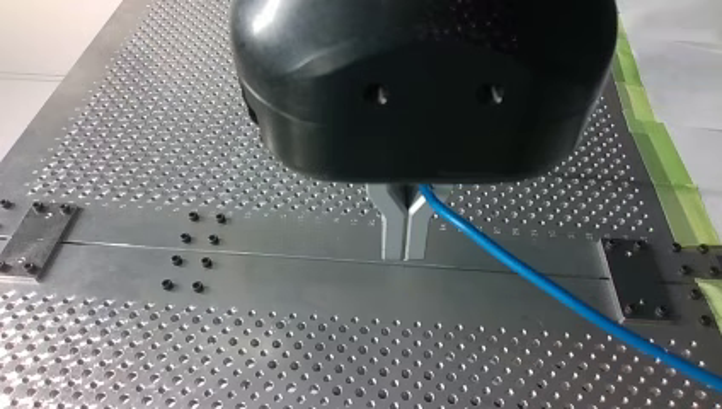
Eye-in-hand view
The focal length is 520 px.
- how far away is the spot at pixel x=377, y=341 from the camera in this shot
Give it in centimeters. Just the number.
= 48.6
- Could you tell me how far apart the spot at pixel x=595, y=350 and the spot at pixel x=421, y=263 really are? Give it in centimeters. Just the number.
= 18.2
- Compute the norm of the vector from the spot at pixel x=377, y=341 to the spot at pixel x=186, y=322. Give it in centimeters. Just the number.
= 18.1
- What's the range from the camera to the spot at pixel x=307, y=363? Give it in centimeters. Just the number.
= 46.6
- Distance from camera: which is greater, the spot at pixel x=162, y=126 or the spot at pixel x=186, y=322?
= spot at pixel x=162, y=126
- depth of the spot at pixel x=421, y=263
Give it in centimeters. Just the number.
= 54.2
- does the camera sit more than 100 centimeters from the spot at pixel x=121, y=288
Return a boolean.
= false
- Looking at this photo, what's the depth of the spot at pixel x=595, y=350? Give it in centimeters. Just the number.
= 48.4
